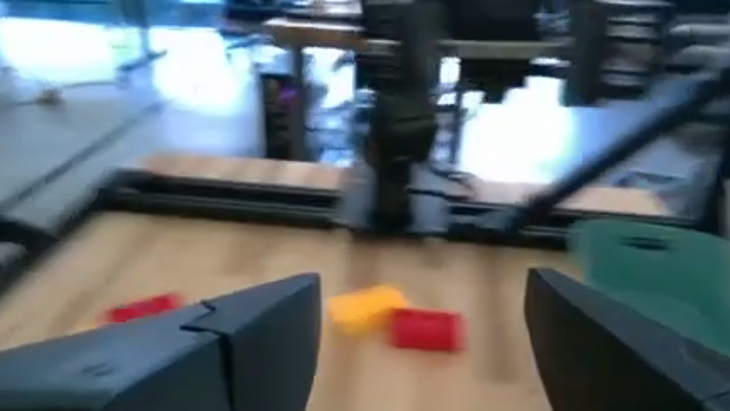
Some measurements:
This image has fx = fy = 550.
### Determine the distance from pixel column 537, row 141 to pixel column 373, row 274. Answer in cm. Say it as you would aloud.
two hundred forty centimetres

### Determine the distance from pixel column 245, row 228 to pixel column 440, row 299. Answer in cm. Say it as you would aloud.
twenty-five centimetres

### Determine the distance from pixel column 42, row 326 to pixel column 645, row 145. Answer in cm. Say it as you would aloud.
sixty-one centimetres

